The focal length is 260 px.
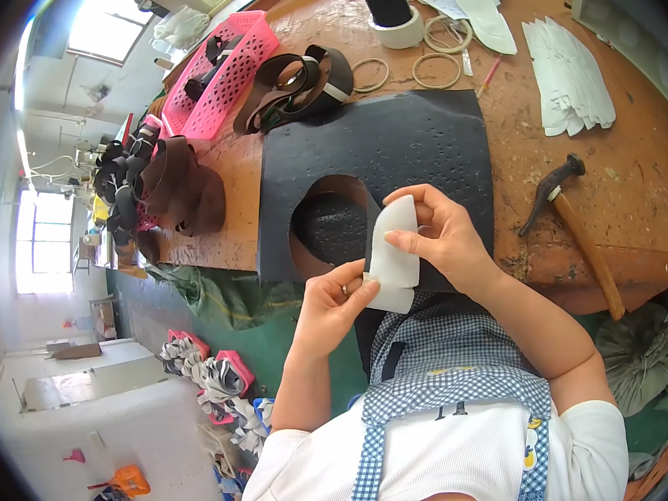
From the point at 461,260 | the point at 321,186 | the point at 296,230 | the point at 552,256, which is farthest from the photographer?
the point at 296,230

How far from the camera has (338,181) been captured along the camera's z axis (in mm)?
366

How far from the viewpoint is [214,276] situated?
0.876m

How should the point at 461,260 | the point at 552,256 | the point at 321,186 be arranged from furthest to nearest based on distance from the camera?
the point at 321,186
the point at 552,256
the point at 461,260

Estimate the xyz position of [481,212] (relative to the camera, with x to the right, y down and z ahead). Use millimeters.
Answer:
(192, -50, 295)

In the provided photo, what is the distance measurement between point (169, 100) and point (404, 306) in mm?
932

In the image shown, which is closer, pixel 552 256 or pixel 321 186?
pixel 552 256

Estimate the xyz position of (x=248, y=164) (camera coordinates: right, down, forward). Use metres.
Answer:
(-0.195, -0.194, 0.539)

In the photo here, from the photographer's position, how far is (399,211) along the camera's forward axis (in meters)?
0.259

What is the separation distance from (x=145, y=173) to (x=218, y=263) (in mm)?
291

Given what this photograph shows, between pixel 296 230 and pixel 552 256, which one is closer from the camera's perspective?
pixel 552 256

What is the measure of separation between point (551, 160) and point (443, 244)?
0.801ft

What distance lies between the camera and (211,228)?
0.566m

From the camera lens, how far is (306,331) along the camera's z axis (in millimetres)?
264

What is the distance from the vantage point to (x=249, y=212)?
53.0 centimetres

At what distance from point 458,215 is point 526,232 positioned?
0.146m

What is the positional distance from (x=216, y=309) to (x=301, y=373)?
750 mm

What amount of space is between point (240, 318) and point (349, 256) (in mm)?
729

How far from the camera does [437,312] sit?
43.4cm

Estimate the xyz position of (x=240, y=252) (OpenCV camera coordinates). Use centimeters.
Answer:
(-20.8, 0.4, 54.6)

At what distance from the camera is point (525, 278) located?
0.275 meters

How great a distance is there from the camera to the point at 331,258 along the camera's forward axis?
16.08 inches
